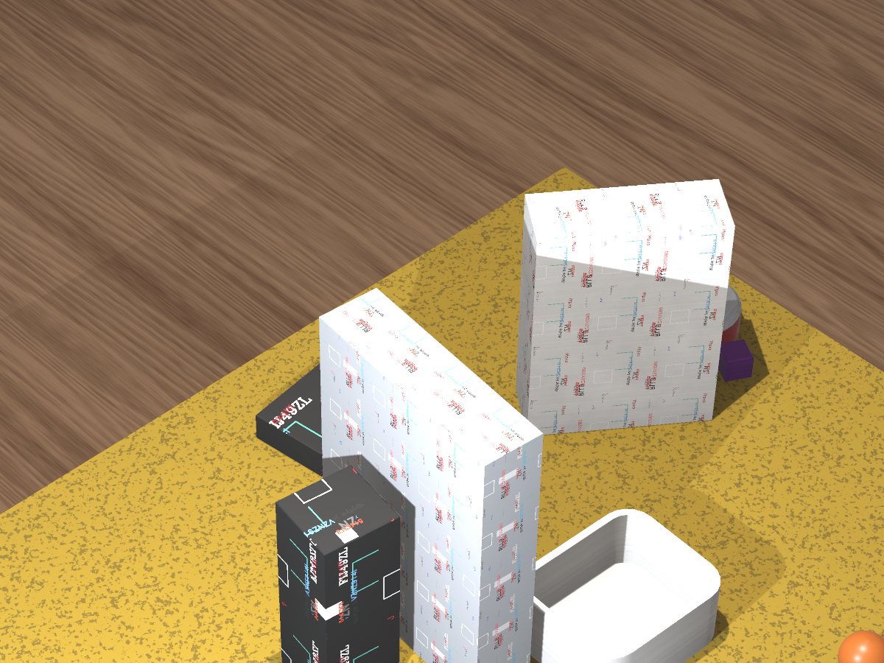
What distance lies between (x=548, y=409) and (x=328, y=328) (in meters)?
0.339

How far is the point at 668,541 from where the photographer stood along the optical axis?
208.9 centimetres

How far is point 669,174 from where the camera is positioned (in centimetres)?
386.2

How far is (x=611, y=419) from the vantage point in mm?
2255

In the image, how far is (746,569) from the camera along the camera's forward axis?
2145 millimetres

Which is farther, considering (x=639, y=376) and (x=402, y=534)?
(x=639, y=376)

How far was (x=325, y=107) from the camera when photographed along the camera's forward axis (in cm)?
397.0

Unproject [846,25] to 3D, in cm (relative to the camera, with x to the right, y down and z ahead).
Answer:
(64.3, -48.7, 414.6)

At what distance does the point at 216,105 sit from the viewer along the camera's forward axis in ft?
13.020

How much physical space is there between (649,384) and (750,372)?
122 millimetres

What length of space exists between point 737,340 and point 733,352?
0.016m

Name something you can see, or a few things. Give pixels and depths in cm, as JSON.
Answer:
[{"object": "cube", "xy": [735, 360], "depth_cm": 229.5}]

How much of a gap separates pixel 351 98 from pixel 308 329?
1.673 meters

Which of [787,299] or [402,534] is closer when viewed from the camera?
[402,534]

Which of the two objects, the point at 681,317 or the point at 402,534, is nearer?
the point at 402,534

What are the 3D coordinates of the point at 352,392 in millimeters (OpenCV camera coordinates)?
(-68, 46, 1967)

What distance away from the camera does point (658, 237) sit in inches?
83.48

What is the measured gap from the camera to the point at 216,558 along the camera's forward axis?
214.6cm
